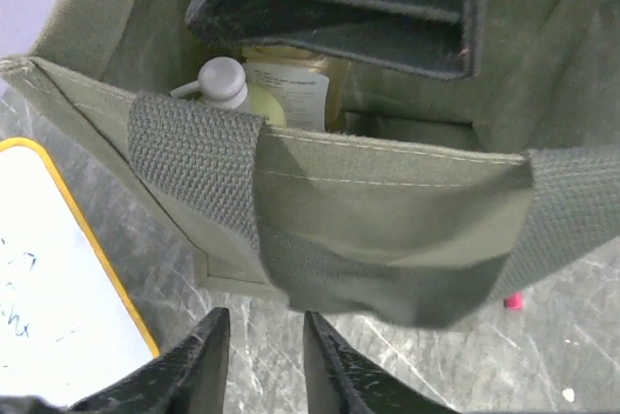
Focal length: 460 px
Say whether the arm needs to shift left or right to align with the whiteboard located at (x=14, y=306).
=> Left!
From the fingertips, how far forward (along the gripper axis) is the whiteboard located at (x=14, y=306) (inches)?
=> 4.6 inches.
